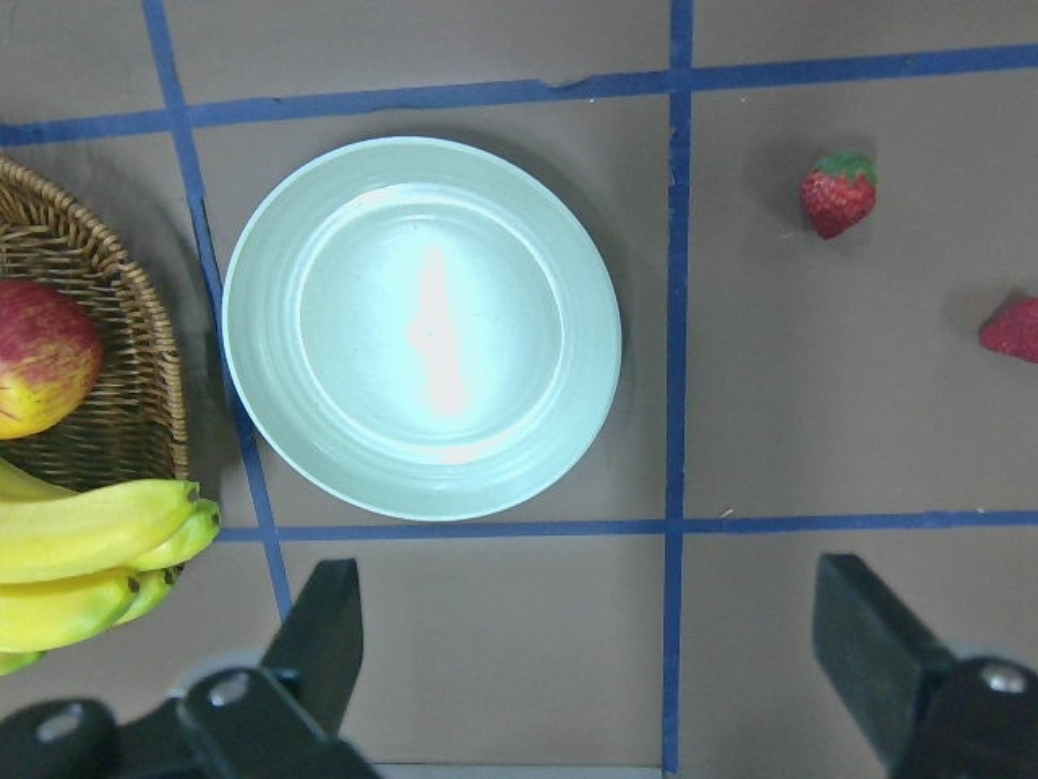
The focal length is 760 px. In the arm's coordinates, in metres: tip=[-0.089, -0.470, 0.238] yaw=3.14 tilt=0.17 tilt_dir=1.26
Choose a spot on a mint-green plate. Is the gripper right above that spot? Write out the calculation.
Mint-green plate: pixel (424, 320)
Spot straight below the gripper: (587, 303)
Gap right in the image ~ -0.083 m
Gap up in the image ~ -0.012 m
Image right, in the arm's axes = (cos(yaw), sin(yaw)) = (cos(3.14), sin(3.14)) = (-1.000, 0.002)
Image up, in the arm's axes = (-sin(yaw), cos(yaw)) = (-0.002, -1.000)
Move = gap right * image right + gap up * image up = -0.083 * (-1.000, 0.002) + (-0.012) * (-0.002, -1.000) = (0.083, 0.012) m
New position = tip + move = (-0.089, -0.470) + (0.083, 0.012) = (-0.006, -0.458) m
Length of the move = sqrt(0.083**2 + 0.012**2) = 0.084 m
Lined up (within 0.02 m)? 0.084 >= 0.02, so no
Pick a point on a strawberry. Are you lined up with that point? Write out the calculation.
Strawberry: pixel (837, 190)
Spot straight below the gripper: (587, 303)
Gap right in the image ~ 0.108 m
Gap up in the image ~ 0.052 m
Image right, in the arm's axes = (cos(yaw), sin(yaw)) = (cos(3.14), sin(3.14)) = (-1.000, 0.002)
Image up, in the arm's axes = (-sin(yaw), cos(yaw)) = (-0.002, -1.000)
Move = gap right * image right + gap up * image up = 0.108 * (-1.000, 0.002) + 0.052 * (-0.002, -1.000) = (-0.108, -0.052) m
New position = tip + move = (-0.089, -0.470) + (-0.108, -0.052) = (-0.197, -0.522) m
Length of the move = sqrt((-0.108)**2 + (-0.052)**2) = 0.120 m
Lined up (within 0.02 m)? 0.120 >= 0.02, so no
